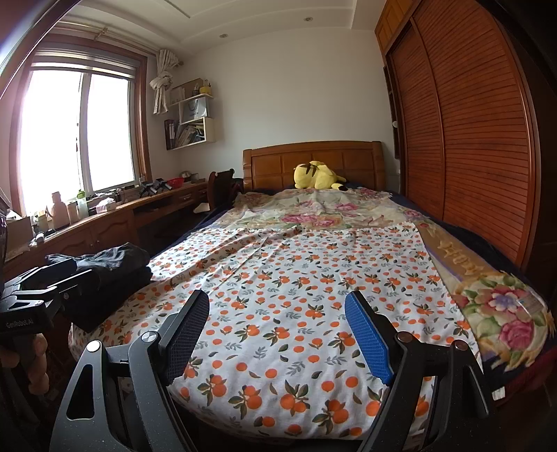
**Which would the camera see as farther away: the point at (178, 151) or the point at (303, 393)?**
the point at (178, 151)

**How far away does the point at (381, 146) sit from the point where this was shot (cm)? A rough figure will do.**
186cm

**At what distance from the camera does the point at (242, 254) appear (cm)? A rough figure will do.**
86cm

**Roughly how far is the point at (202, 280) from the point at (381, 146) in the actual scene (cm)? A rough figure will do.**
206cm

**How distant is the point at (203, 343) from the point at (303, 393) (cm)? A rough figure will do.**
23cm

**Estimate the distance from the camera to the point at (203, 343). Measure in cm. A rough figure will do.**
39cm

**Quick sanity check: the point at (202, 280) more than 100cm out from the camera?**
no

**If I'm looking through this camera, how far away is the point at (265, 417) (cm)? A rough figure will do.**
25cm

